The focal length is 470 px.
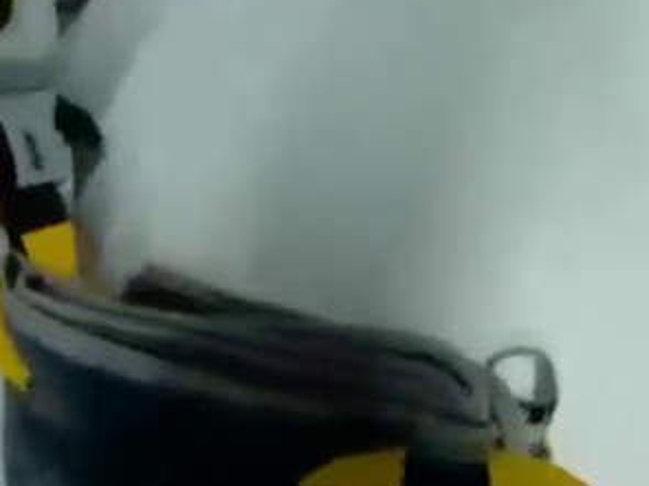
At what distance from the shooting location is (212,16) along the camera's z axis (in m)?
0.266

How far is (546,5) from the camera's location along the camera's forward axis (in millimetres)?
232

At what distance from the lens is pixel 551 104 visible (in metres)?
0.212

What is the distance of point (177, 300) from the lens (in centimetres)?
21.2

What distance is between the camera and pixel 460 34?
9.18 inches

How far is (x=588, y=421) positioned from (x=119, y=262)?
233 mm

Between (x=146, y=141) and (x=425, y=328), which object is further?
(x=146, y=141)

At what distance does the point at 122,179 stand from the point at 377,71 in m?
0.150

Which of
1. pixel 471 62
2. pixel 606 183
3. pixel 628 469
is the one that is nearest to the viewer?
pixel 628 469

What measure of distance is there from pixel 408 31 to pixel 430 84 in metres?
0.040

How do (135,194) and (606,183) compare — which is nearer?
(606,183)

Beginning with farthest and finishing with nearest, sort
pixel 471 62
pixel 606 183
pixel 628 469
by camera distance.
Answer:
pixel 471 62
pixel 606 183
pixel 628 469

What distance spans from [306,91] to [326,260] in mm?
92

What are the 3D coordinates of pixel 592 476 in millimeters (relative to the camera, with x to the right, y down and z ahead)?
(109, 102, 157)

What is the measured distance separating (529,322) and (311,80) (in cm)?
16.3

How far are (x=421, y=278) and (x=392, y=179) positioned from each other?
0.049 m

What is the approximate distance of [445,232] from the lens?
0.660 feet

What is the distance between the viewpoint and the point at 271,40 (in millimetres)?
251

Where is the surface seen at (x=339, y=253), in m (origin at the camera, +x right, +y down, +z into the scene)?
(0.007, 0.005, 0.206)

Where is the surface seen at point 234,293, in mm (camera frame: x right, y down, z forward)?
(-41, 23, 209)

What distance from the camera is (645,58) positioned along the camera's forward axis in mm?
212

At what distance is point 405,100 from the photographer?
0.738ft
